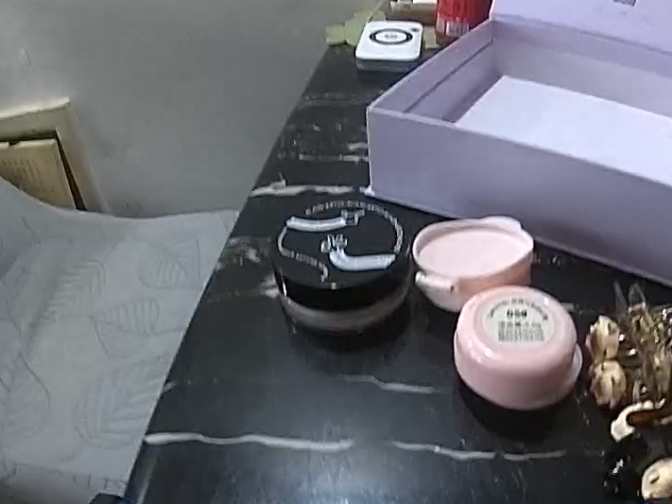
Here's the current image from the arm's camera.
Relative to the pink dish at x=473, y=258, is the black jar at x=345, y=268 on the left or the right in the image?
Left

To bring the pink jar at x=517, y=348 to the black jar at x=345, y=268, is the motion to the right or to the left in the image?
Left

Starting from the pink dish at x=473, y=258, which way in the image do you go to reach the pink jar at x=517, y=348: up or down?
Down

